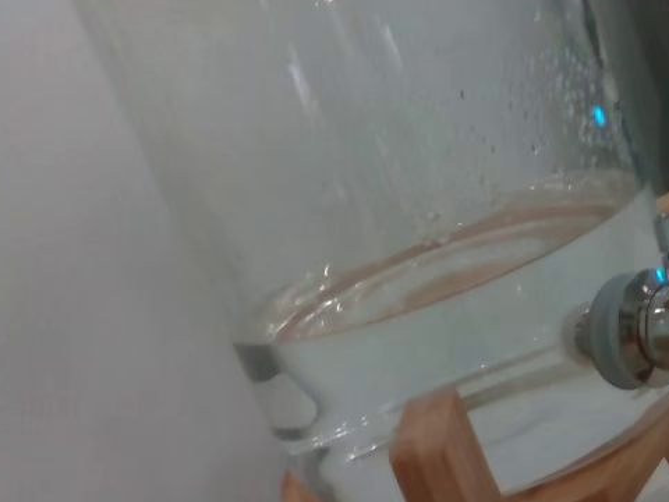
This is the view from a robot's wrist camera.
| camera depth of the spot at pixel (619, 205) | 24 centimeters. |
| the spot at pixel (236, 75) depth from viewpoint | 23 centimeters. |
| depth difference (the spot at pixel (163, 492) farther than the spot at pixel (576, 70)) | 17 centimeters. |
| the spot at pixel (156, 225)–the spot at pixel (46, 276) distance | 7 centimeters. |
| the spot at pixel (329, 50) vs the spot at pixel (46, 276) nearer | The spot at pixel (329, 50). |
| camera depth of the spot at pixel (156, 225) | 43 centimeters. |
